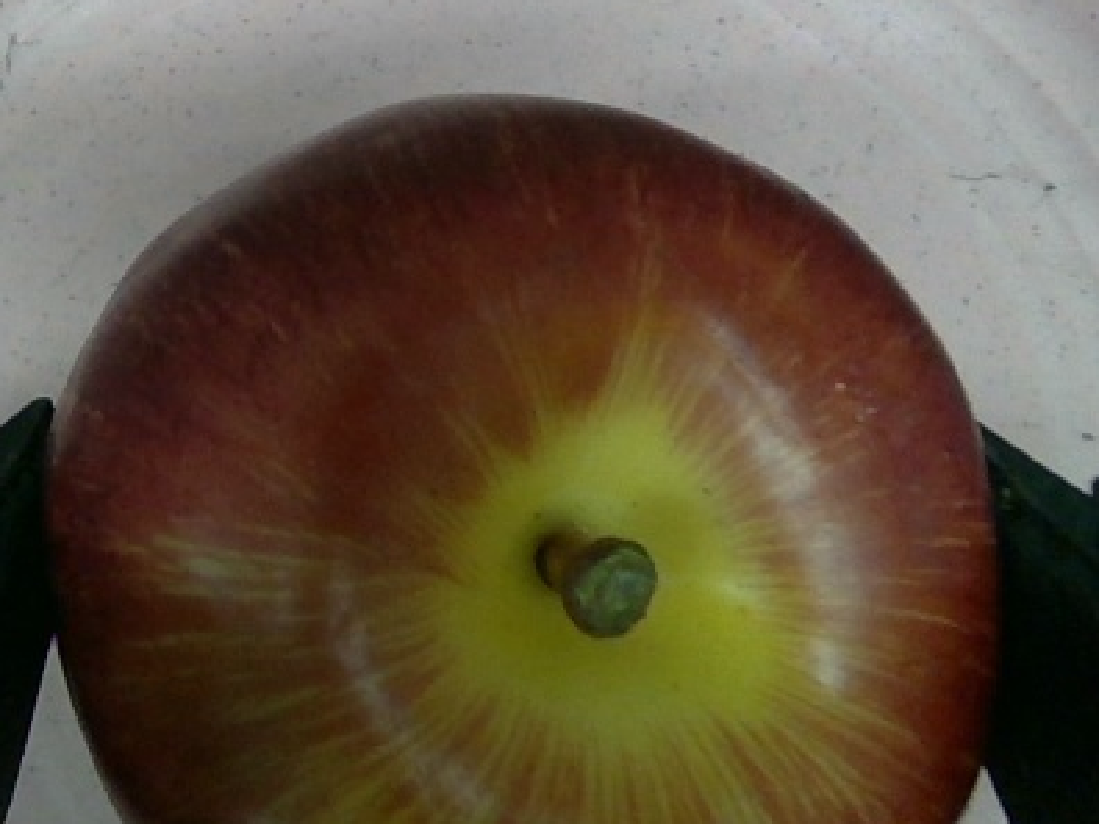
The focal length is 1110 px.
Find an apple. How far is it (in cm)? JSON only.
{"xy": [520, 522], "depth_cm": 7.3}
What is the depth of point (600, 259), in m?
0.075
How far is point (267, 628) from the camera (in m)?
0.071
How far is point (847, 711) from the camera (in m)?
0.072
